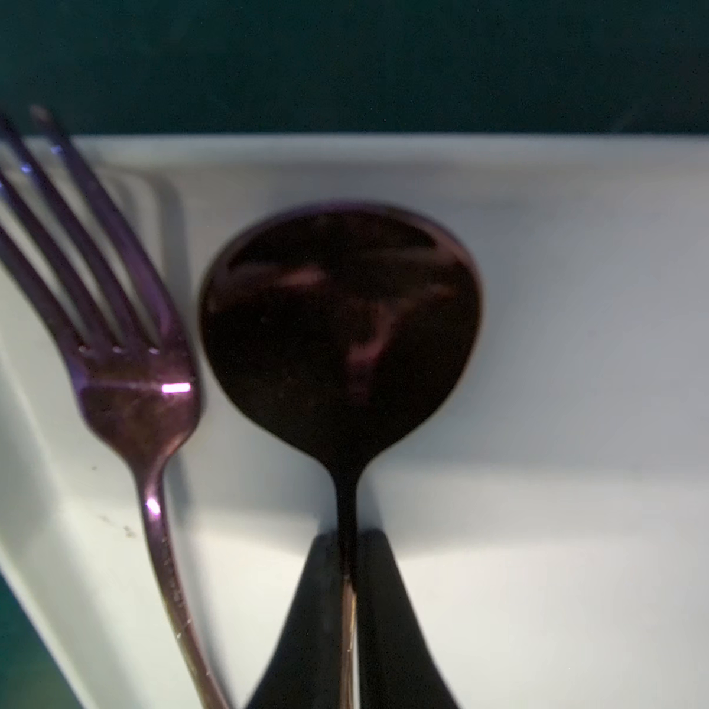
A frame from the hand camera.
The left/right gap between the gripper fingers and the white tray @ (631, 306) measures 1.8in right.
